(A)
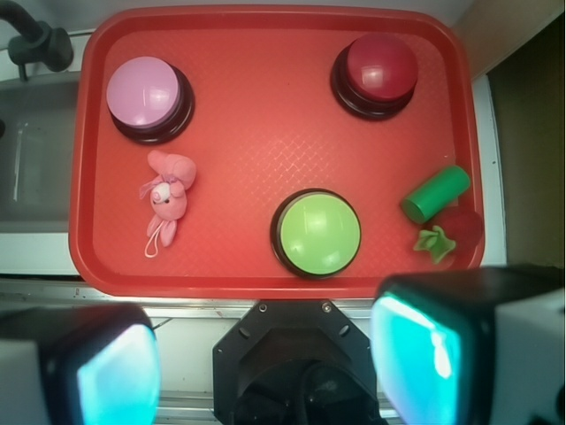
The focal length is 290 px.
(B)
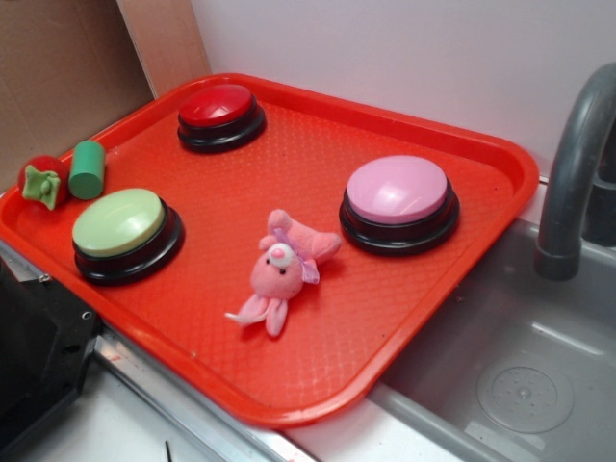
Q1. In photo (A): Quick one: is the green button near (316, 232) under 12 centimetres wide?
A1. yes

